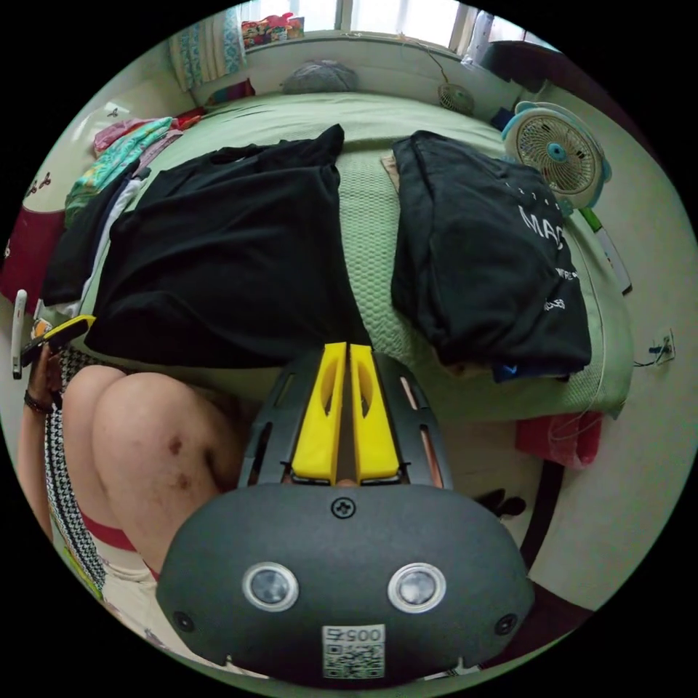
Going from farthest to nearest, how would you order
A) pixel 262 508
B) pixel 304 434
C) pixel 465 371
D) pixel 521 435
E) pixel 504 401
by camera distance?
pixel 521 435
pixel 504 401
pixel 465 371
pixel 304 434
pixel 262 508

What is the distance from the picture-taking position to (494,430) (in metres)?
0.64

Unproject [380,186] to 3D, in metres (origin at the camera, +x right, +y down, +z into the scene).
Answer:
(0.040, -0.226, 0.219)

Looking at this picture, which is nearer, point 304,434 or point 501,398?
point 304,434

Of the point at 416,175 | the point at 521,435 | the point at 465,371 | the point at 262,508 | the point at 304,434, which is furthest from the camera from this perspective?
the point at 521,435

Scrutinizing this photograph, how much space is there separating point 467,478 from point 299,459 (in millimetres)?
800

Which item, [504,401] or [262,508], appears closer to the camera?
[262,508]

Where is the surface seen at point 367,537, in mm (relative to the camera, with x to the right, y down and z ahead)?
(4, 46, 39)

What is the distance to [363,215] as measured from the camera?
8.21 inches

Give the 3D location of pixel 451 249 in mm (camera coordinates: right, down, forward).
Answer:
(77, -80, 134)

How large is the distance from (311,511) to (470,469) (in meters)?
0.80

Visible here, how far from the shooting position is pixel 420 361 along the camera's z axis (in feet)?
0.60

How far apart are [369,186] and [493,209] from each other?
161 mm

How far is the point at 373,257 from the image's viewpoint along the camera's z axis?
19.1 cm

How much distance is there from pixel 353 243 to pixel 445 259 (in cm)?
10.2

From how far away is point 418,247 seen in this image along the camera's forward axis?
14.6 centimetres

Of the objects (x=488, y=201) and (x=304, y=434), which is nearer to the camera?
(x=304, y=434)

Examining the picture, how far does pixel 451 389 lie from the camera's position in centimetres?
19.3

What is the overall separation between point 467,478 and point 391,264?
77.3 cm

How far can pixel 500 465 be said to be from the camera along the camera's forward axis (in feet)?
1.97

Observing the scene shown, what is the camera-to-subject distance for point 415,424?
0.07 meters

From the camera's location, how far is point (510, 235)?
13.7cm

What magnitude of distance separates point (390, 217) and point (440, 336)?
0.18 metres
